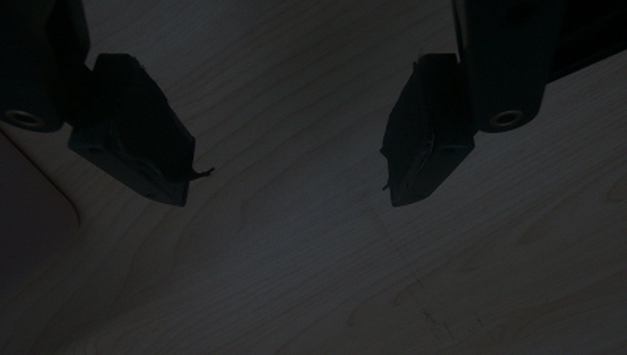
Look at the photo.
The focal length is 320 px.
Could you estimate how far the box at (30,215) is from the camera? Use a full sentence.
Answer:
The box at (30,215) sits 6.2 in from the camera.
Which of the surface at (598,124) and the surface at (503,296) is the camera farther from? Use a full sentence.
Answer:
Of the surface at (598,124) and the surface at (503,296), the one sitting further away is the surface at (503,296).
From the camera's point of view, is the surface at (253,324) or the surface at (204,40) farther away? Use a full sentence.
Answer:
Given the surface at (204,40) and the surface at (253,324), the farther one from the lens is the surface at (253,324).
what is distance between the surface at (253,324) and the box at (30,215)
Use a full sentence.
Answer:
The real-world distance between the surface at (253,324) and the box at (30,215) is approximately 5.5 in.
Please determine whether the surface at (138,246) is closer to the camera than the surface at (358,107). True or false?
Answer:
False
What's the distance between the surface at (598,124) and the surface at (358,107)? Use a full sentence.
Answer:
The surface at (358,107) lies at a distance from the surface at (598,124) of about 4.8 in.
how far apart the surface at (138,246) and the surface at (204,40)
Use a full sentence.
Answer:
The actual distance between the surface at (138,246) and the surface at (204,40) is close to 5.0 in.
